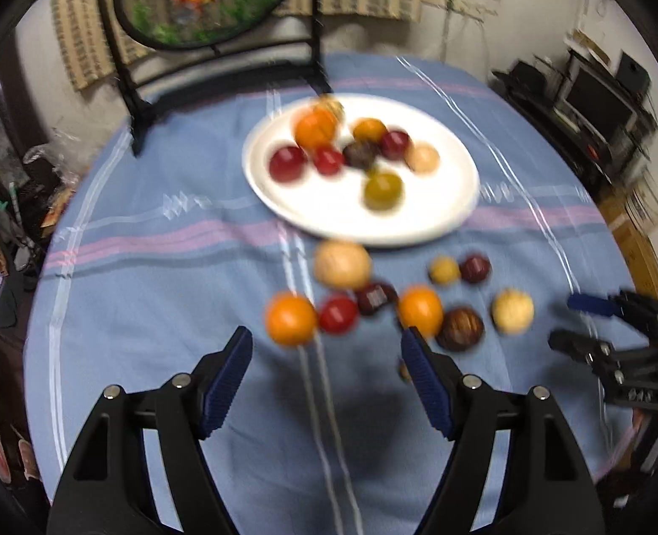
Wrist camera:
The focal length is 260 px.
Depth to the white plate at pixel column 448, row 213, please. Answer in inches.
8.9
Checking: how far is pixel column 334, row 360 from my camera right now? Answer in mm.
186
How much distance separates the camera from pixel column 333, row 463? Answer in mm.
145
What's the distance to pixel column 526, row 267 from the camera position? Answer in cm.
21.8
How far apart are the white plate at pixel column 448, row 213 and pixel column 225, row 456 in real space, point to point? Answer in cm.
28.2
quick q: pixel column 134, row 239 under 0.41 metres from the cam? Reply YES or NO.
YES.
